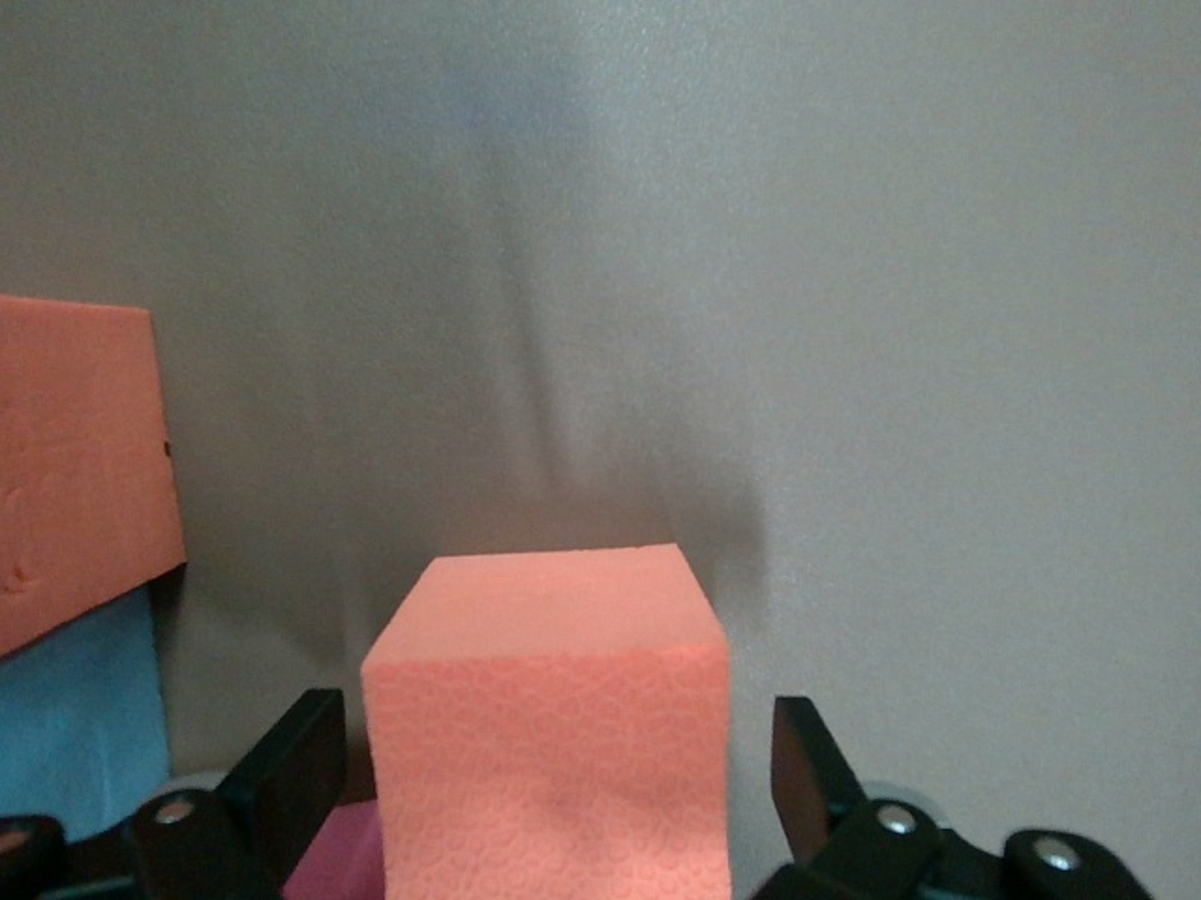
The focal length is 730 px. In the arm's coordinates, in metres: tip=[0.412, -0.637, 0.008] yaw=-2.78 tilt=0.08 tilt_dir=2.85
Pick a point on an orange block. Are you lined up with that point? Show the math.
Orange block: at (543, 739)
Spot straight below the gripper: (560, 732)
Offset right in the picture ~ -0.003 m
Offset up in the picture ~ 0.027 m
Picture right, in the arm's axes = (cos(yaw), sin(yaw)) = (cos(-2.78), sin(-2.78)) = (-0.935, -0.354)
Picture up, in the arm's axes = (-sin(yaw), cos(yaw)) = (0.354, -0.935)
Move = offset right * picture right + offset up * picture up = -0.003 * (-0.935, -0.354) + 0.027 * (0.354, -0.935) = (0.012, -0.024) m
Goal = tip + move = (0.412, -0.637) + (0.012, -0.024) = (0.424, -0.661) m
Distance to move = sqrt(0.012**2 + (-0.024)**2) = 0.027 m
Lined up (within 0.02 m)? 0.027 >= 0.02, so no
